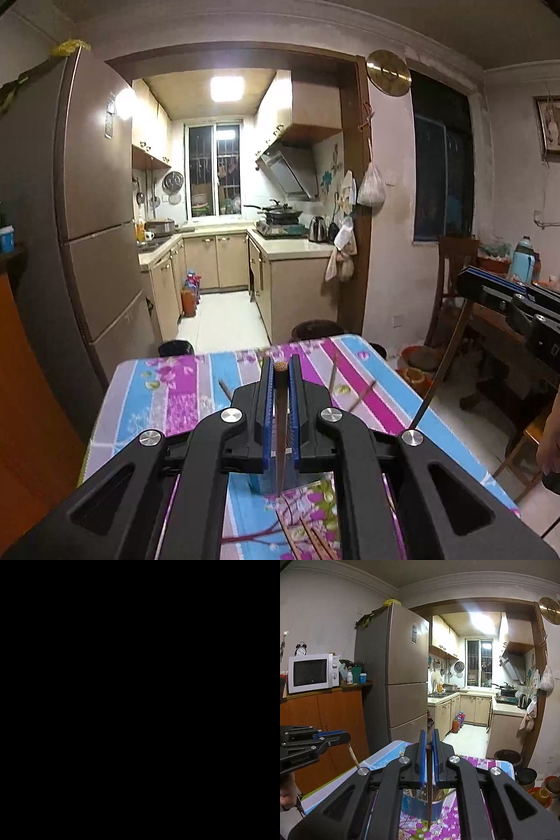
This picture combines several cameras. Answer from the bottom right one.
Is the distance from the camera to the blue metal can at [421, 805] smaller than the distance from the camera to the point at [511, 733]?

Yes

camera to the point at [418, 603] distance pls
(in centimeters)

144.3 centimeters

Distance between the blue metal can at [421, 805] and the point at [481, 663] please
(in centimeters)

363.1 centimeters

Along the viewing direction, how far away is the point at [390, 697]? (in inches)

39.7 inches

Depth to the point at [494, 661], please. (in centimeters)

300.7 centimeters

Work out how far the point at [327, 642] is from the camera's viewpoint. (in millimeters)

970 millimeters

